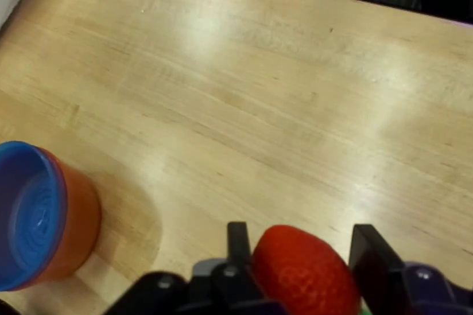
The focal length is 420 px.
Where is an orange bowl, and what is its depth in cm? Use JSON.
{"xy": [81, 224], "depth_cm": 33.0}
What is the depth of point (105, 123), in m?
0.381
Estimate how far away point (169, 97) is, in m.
0.352
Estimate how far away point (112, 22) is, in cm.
39.9
